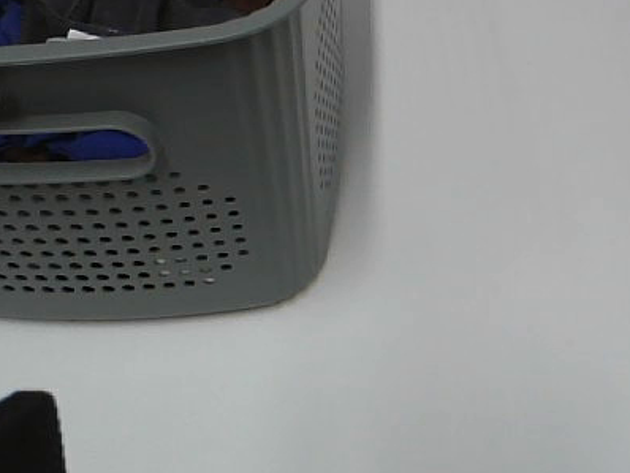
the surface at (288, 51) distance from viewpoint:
31 cm
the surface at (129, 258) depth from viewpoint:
39 cm
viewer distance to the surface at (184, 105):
31 cm
